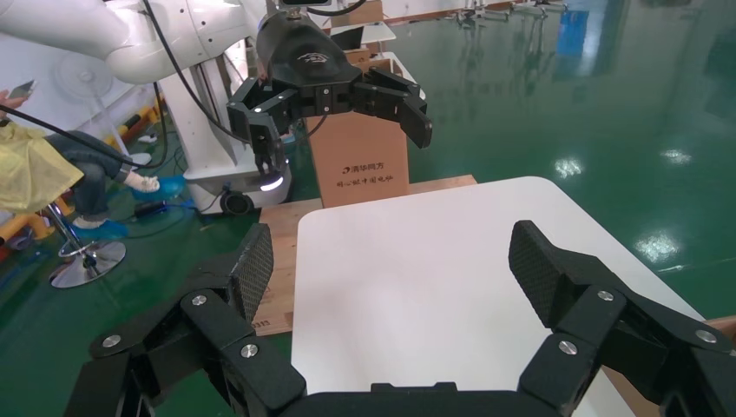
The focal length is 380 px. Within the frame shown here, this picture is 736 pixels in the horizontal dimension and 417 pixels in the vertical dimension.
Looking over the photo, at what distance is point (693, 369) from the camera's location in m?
0.08

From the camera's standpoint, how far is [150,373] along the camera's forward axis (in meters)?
0.09

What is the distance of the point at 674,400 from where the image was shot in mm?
85
